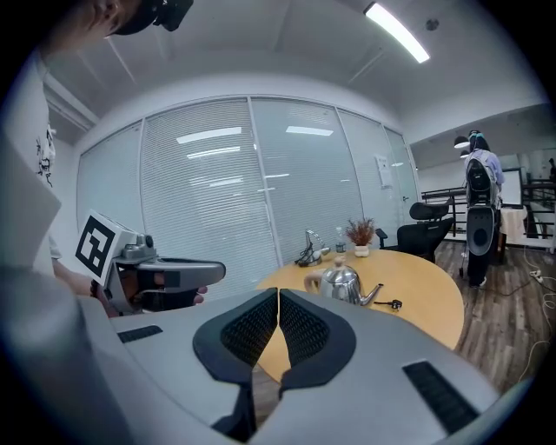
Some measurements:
(1) Does the surface at 274,270 fall at a range of less than 40 cm from the camera?
Solution: Nope
(2) Locate the kettle with one point.
Solution: 340,282
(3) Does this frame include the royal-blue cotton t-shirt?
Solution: Nope
